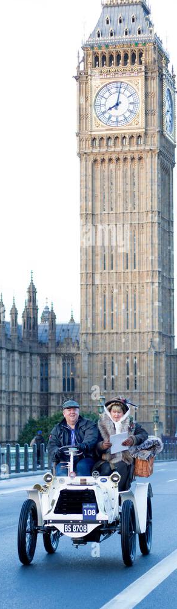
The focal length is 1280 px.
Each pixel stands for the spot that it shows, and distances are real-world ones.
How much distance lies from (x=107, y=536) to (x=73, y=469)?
782mm

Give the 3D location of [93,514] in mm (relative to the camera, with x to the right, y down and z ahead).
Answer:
(41, 1916, 11730)

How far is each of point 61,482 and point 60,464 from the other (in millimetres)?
569

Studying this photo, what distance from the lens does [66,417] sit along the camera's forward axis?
12.7 m

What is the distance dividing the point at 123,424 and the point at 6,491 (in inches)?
600

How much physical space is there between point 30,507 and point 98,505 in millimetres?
626

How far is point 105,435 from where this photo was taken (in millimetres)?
12828

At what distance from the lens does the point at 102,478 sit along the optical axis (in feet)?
39.9

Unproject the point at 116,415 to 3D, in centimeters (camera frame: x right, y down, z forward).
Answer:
(28, 113, 1301)

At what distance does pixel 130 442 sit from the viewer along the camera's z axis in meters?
12.8

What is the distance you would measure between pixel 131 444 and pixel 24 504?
1.50 meters

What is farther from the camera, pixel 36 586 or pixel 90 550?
pixel 90 550

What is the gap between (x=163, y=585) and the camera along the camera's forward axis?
10708mm

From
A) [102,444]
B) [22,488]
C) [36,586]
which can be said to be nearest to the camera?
[36,586]

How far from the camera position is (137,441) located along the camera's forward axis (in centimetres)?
1296

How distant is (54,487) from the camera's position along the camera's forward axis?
1202 centimetres

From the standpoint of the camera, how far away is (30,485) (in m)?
30.6

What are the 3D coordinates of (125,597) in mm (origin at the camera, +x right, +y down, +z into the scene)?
(284, 2275, 10012)

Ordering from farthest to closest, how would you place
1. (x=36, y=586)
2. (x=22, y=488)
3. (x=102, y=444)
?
(x=22, y=488) → (x=102, y=444) → (x=36, y=586)

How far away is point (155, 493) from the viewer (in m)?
25.2

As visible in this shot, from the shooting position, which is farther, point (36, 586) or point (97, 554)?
point (97, 554)

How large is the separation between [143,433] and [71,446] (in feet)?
4.19
